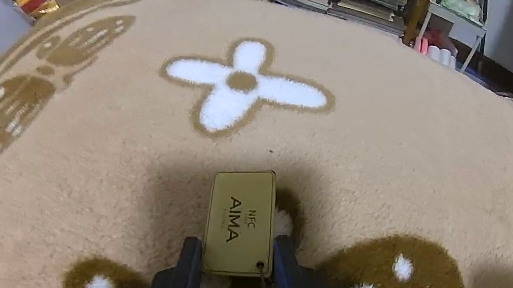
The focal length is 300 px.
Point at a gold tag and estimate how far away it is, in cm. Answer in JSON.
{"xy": [241, 224], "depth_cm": 12.4}
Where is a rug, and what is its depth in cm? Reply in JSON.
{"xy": [408, 152], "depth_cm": 16.9}
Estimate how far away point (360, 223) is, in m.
0.14
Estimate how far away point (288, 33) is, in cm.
23.7
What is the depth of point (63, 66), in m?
0.23
